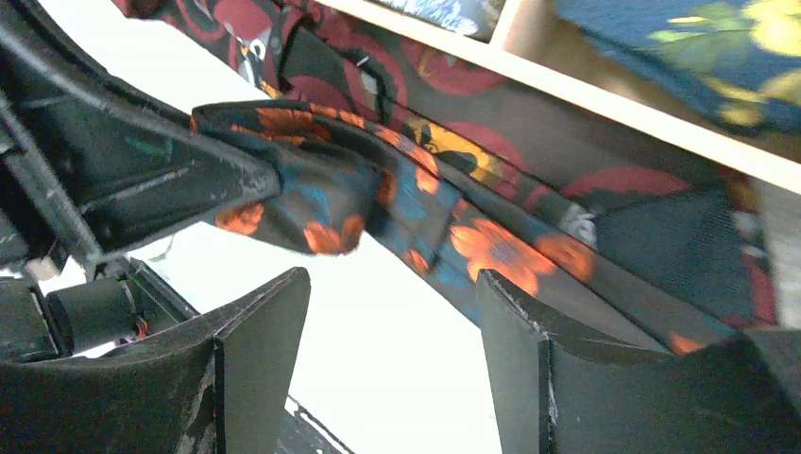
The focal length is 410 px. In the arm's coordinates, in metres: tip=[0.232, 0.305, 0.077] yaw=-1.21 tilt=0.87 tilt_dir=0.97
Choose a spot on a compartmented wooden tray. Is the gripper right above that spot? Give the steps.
Compartmented wooden tray: at (537, 51)
Going straight down, the gripper lands at: (460, 247)
Error right in the picture ~ 0.032 m
Error up in the picture ~ 0.082 m
Picture right, in the arm's axes = (cos(yaw), sin(yaw)) = (cos(-1.21), sin(-1.21)) = (0.353, -0.936)
Picture up, in the arm's axes = (-sin(yaw), cos(yaw)) = (0.936, 0.353)
Move = error right * picture right + error up * picture up = 0.032 * (0.353, -0.936) + 0.082 * (0.936, 0.353) = (0.088, -0.001) m
New position = tip + move = (0.232, 0.305) + (0.088, -0.001) = (0.320, 0.304) m
Distance to move = sqrt(0.088**2 + (-0.001)**2) = 0.088 m
Lined up (within 0.02 m)? 0.088 >= 0.02, so no
